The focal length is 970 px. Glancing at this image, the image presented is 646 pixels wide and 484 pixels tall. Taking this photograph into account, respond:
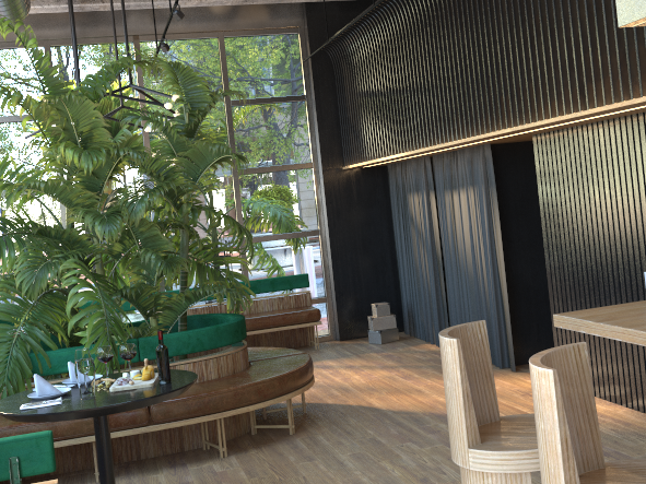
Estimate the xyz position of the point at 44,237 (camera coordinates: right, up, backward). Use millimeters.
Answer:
(-2083, 39, -7469)

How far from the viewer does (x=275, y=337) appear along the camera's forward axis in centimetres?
1147

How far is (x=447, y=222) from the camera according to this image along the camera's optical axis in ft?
31.8

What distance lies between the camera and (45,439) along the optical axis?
4.11m

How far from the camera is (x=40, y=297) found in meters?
7.23

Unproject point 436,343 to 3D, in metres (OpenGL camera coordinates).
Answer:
(1.22, -1.08, -10.37)

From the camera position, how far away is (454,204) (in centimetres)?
948

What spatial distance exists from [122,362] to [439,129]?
10.8ft

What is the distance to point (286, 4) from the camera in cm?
1152

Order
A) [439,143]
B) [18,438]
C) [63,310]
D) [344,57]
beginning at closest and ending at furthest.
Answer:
1. [18,438]
2. [63,310]
3. [439,143]
4. [344,57]

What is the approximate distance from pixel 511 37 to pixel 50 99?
3404 millimetres

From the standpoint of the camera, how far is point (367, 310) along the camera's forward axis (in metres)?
11.7

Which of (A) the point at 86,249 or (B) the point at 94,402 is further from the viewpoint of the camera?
(A) the point at 86,249

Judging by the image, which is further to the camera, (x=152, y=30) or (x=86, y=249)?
(x=152, y=30)

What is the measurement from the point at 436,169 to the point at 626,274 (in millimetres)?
3614

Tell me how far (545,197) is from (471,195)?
4.62 ft

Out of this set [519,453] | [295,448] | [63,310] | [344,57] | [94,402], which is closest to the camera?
[519,453]

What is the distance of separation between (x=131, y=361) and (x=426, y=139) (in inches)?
132

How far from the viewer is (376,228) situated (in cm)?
1168

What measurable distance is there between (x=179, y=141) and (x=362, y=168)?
4.24 m

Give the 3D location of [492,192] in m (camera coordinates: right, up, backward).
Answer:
(1.50, 0.43, -8.48)

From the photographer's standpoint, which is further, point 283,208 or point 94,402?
point 283,208

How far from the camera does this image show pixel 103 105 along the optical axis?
11.2 metres
